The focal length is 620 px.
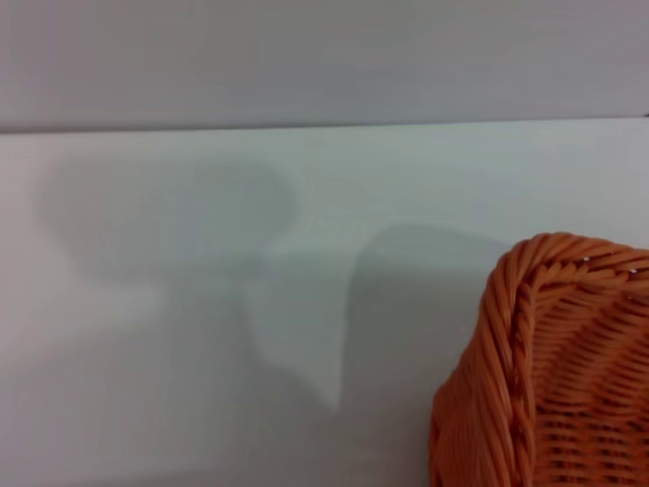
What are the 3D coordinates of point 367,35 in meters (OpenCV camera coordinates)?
(0.023, -0.096, 0.282)

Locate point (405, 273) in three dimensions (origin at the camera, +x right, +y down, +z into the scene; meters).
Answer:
(0.043, 0.013, 0.304)

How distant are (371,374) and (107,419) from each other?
118mm

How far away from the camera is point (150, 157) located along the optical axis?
32.0 cm

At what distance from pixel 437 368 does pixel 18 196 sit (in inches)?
8.64

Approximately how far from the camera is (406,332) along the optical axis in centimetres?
29.3

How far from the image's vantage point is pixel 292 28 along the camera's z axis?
0.899ft

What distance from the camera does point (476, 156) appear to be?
1.106 feet

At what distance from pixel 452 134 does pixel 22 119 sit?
0.228 meters

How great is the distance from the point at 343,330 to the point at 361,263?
3.5 centimetres

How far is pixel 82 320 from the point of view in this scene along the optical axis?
287 millimetres

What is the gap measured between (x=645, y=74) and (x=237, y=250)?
231mm

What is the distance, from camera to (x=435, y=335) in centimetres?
29.6

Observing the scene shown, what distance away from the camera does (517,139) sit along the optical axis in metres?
0.347

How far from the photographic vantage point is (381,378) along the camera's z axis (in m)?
0.287

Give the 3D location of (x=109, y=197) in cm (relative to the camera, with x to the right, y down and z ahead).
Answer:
(-10.4, -2.4, 31.1)

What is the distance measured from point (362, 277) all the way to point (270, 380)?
66 mm

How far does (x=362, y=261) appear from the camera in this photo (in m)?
0.304
